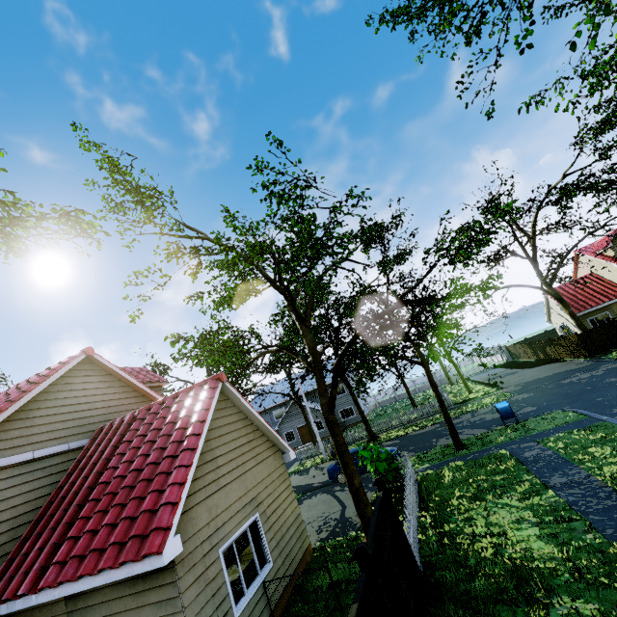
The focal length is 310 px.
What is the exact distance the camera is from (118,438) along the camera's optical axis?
9602mm

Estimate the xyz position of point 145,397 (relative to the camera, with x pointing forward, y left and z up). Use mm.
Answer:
(13406, 7101, -3875)

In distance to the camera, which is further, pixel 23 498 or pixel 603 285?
pixel 603 285

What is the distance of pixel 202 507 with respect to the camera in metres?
7.36

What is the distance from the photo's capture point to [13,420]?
8.88 metres

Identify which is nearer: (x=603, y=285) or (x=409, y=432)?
(x=409, y=432)

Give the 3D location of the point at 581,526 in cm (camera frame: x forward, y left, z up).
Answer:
(732, -648, -518)

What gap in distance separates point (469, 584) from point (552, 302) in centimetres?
3753

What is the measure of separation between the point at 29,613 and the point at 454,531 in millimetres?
10682

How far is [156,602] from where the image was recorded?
19.9ft

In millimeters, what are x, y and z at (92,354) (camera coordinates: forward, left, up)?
(11625, 8156, -1726)

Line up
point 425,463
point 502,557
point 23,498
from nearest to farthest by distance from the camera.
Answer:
point 502,557 → point 23,498 → point 425,463

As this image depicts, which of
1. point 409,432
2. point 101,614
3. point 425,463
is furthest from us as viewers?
point 409,432

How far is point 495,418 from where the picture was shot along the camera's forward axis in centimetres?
1942

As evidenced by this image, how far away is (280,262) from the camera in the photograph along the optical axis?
1062 cm

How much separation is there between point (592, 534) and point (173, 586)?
358 inches

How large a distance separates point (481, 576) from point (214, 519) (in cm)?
620

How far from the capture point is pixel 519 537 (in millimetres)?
7676

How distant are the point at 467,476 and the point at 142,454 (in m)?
11.9

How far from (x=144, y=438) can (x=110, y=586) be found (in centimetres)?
334

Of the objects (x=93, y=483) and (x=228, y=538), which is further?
(x=93, y=483)

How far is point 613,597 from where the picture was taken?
5.35 m

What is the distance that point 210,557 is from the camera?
693cm
